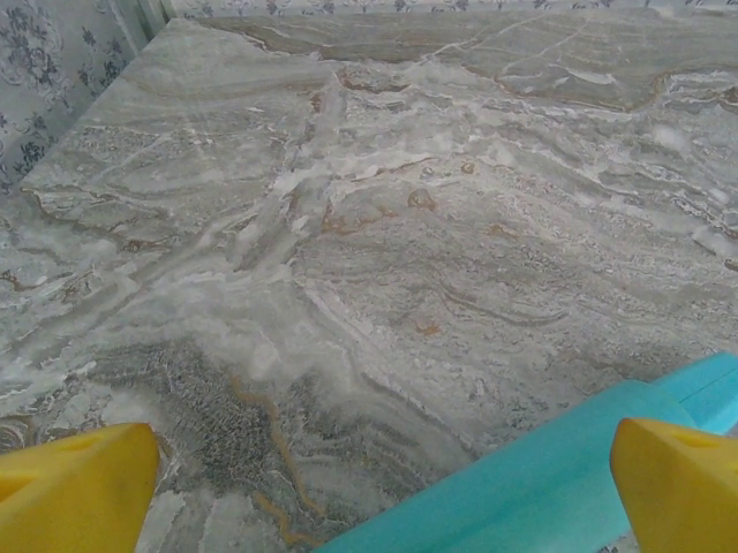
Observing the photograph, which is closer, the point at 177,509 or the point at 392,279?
the point at 177,509

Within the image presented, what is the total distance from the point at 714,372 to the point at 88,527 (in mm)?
162

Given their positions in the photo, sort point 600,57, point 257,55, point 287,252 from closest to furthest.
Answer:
point 287,252, point 600,57, point 257,55

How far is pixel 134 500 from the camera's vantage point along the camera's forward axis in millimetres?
88

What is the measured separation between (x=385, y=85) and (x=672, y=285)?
0.207 metres

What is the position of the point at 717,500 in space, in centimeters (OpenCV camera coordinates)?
(5.1, 3.3, 6.6)

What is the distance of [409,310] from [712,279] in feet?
0.410

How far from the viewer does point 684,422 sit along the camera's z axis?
121 mm

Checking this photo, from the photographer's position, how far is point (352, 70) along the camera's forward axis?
0.313 meters

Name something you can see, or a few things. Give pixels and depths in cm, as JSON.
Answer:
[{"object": "turquoise cylinder", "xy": [542, 484], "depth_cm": 11.3}]

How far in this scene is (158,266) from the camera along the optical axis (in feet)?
0.699

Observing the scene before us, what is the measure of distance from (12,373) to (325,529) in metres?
0.145

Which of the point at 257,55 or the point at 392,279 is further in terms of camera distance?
the point at 257,55

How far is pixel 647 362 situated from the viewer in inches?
6.46

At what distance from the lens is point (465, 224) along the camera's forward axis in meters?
0.214

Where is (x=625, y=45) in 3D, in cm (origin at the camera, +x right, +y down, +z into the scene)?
(17.1, -15.8, 30.5)

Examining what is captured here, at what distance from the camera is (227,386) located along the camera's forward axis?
0.563 ft

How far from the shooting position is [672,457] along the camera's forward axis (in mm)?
75
